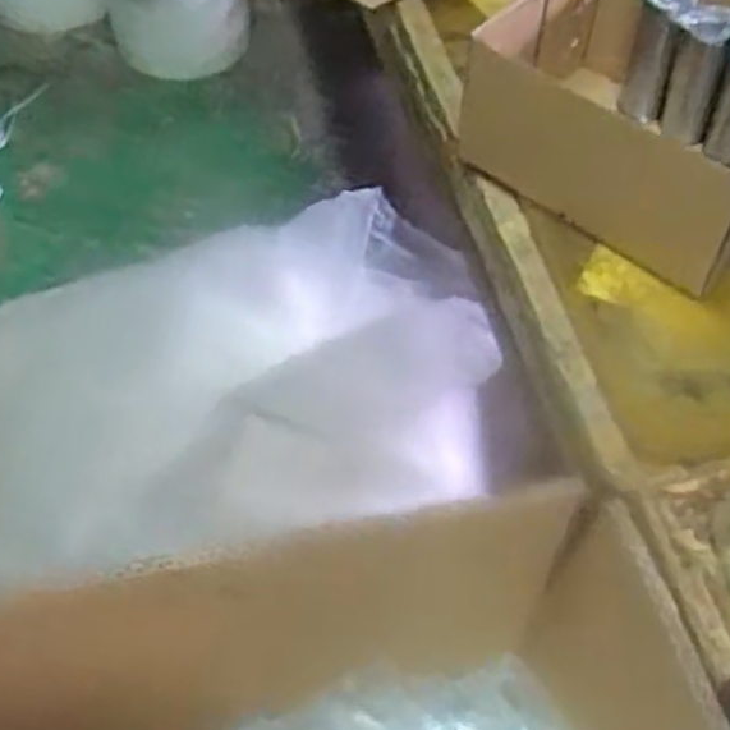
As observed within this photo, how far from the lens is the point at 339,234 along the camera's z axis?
1510 millimetres

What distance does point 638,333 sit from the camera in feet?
1.960

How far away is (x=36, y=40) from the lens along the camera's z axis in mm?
2228

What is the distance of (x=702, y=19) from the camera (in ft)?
2.101

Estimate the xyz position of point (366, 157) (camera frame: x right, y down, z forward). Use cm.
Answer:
(0.2, -38.5, 188.2)

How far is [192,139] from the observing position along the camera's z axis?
209.7cm

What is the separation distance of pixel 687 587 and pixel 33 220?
1.618 m

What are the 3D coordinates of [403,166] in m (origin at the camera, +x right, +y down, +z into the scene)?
(0.067, -0.344, 1.760)

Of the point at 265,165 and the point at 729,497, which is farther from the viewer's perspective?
the point at 265,165

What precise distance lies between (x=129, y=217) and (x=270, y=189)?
266mm

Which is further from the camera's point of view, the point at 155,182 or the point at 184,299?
the point at 155,182

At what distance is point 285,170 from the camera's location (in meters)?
2.000

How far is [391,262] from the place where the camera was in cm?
155.7

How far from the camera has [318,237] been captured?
151.8 cm

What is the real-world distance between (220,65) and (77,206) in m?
0.499

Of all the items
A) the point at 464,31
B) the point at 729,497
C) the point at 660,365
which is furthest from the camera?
the point at 464,31

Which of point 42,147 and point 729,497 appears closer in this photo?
point 729,497

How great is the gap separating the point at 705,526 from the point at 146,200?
1557 mm

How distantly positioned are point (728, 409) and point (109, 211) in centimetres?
149.4

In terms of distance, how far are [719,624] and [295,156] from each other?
1.650m

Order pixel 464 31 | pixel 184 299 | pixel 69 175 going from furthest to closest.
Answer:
pixel 69 175 → pixel 184 299 → pixel 464 31

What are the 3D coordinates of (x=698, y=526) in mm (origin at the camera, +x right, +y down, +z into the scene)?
(169, 81, 512)

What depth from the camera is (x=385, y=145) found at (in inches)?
72.93
